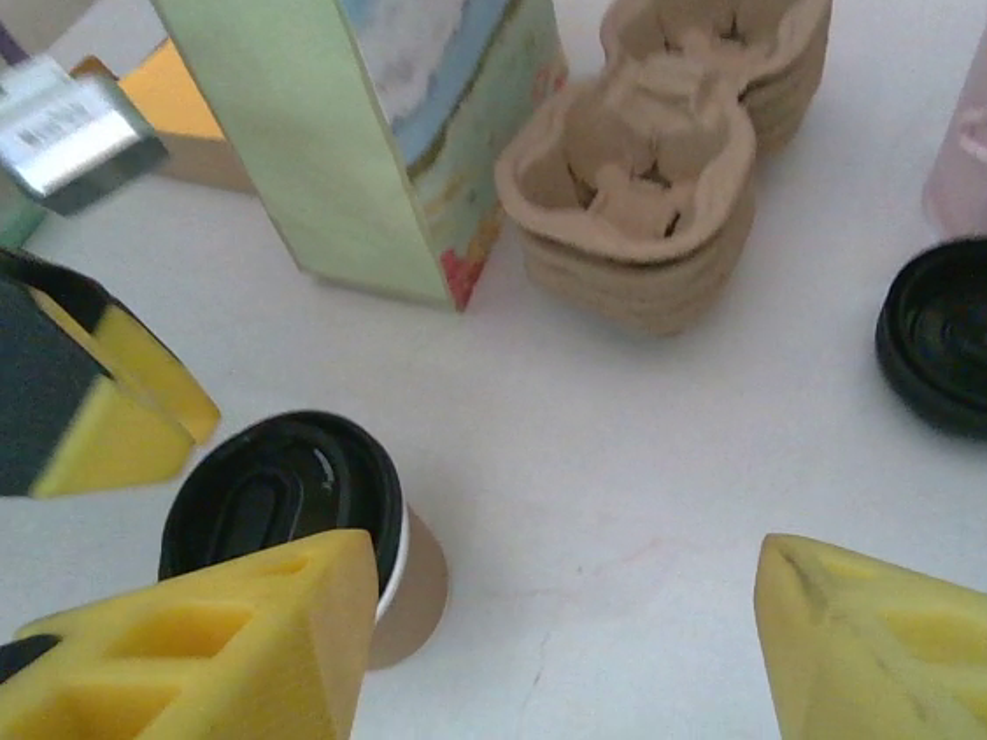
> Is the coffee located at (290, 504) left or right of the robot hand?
left
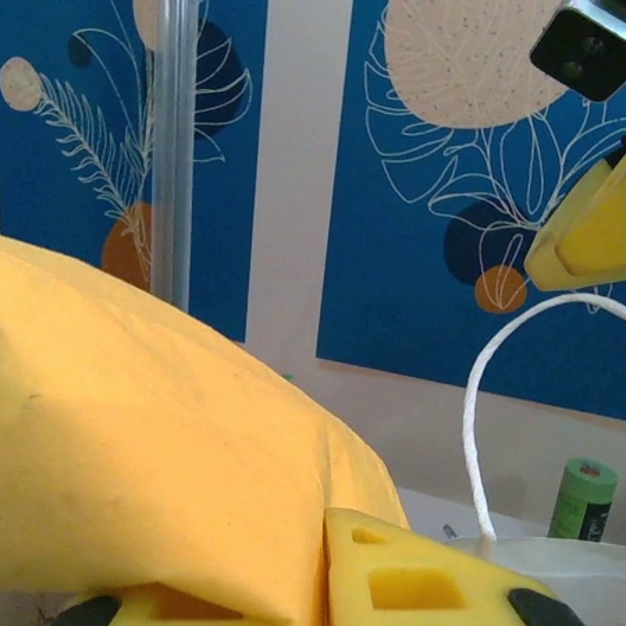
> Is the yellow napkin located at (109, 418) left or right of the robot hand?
left
